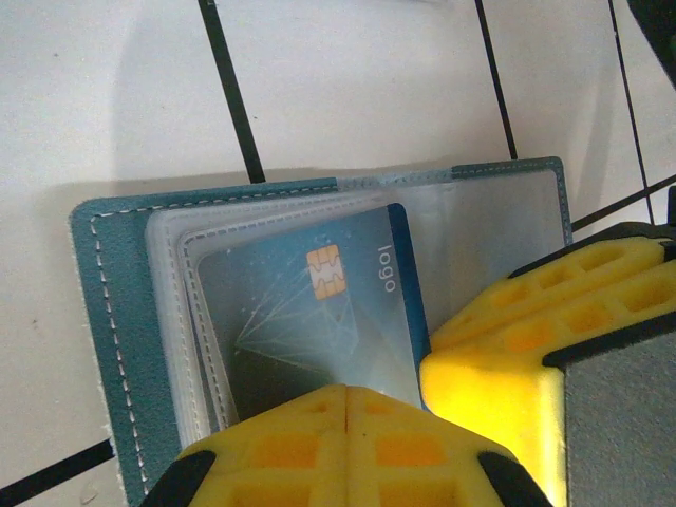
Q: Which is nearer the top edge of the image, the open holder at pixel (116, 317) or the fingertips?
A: The open holder at pixel (116, 317) is nearer the top of the image than the fingertips.
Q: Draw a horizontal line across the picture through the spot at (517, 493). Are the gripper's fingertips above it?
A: Yes.
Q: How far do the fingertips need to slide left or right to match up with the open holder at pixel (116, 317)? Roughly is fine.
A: Roughly 4 centimeters left.
